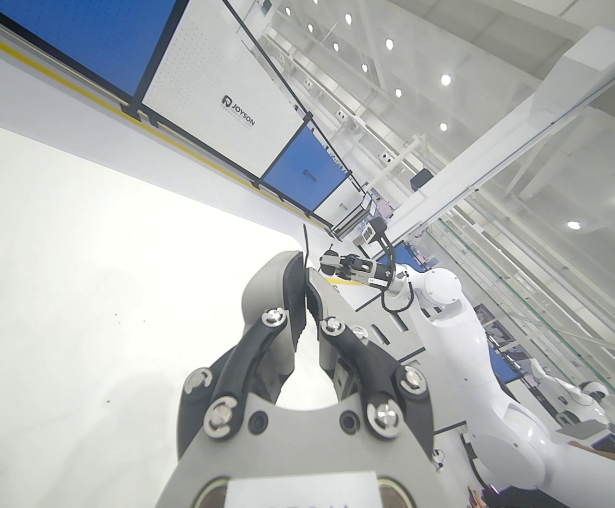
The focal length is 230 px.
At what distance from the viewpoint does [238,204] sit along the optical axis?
2003 millimetres

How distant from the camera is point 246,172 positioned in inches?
94.45

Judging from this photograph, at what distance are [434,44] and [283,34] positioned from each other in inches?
148.91

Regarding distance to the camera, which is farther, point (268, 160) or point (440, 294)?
point (268, 160)

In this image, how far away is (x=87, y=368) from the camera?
19.9 centimetres

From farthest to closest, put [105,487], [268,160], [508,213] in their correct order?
[508,213]
[268,160]
[105,487]

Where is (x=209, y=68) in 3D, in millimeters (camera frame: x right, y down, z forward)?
(-731, -1521, 1624)

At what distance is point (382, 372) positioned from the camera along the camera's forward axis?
0.07m

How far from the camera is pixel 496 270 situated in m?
4.38

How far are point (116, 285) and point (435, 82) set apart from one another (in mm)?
5526

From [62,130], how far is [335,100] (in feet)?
18.42

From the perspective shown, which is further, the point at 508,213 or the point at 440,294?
the point at 508,213

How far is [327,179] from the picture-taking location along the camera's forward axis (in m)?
2.82

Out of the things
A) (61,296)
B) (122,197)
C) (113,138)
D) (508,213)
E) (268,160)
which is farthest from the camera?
(508,213)

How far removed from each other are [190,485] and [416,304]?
469 millimetres

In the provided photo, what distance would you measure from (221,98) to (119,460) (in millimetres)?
2331

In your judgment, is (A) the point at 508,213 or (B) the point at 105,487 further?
(A) the point at 508,213

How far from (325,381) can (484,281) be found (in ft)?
17.94

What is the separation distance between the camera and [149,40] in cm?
141.7

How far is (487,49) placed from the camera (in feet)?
9.58

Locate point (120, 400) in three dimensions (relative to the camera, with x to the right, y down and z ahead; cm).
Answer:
(-17.6, 12.6, 20.2)

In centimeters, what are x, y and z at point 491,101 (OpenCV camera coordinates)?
(291.1, -261.2, 330.5)

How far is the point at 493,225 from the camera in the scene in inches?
158.97
